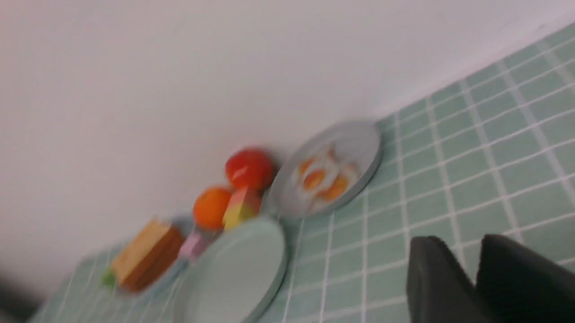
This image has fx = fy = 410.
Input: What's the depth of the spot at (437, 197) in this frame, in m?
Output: About 0.421 metres
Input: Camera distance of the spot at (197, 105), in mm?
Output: About 638 millimetres
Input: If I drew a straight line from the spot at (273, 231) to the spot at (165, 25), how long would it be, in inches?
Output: About 12.6 inches
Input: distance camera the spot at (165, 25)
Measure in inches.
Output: About 22.1 inches
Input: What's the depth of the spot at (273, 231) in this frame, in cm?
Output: About 54.6 centimetres
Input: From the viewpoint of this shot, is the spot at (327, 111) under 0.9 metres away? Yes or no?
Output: Yes
